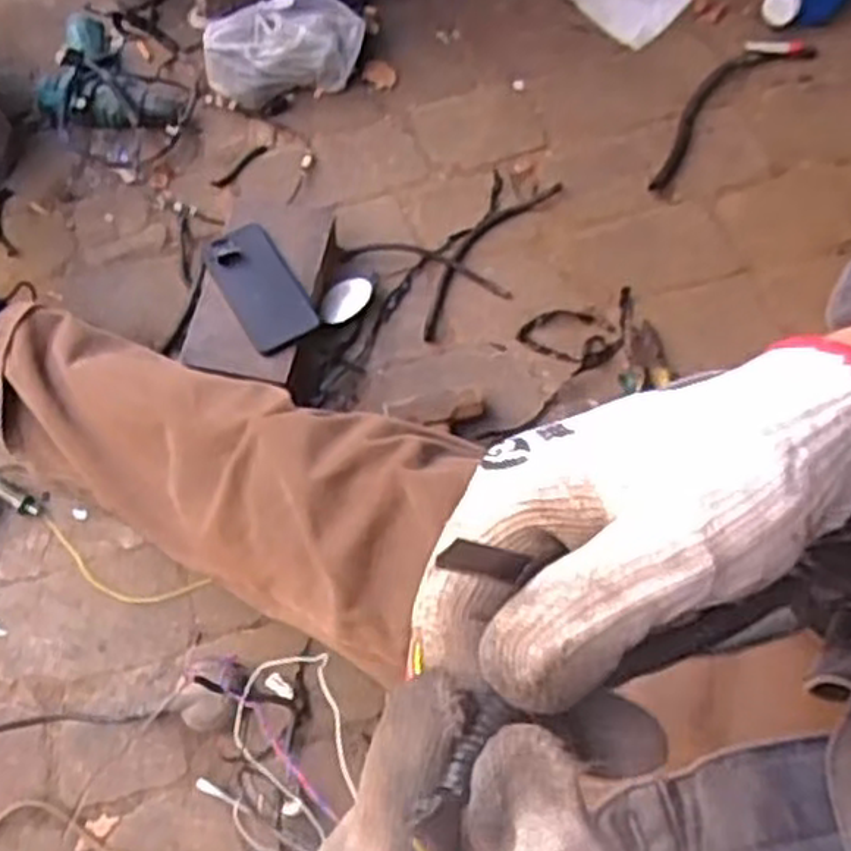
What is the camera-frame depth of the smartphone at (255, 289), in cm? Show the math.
Opposite edges: (228, 233), (296, 343)
Physical span across the line of sight: about 13.6 cm
Span in pixels = sqrt((296 - 228)^2 + (343 - 233)^2) = 129 px
Focal length: about 980 px
Depth = focal length * physical span / span in pixels = 980 * 13.6 / 129 = 103.3 cm
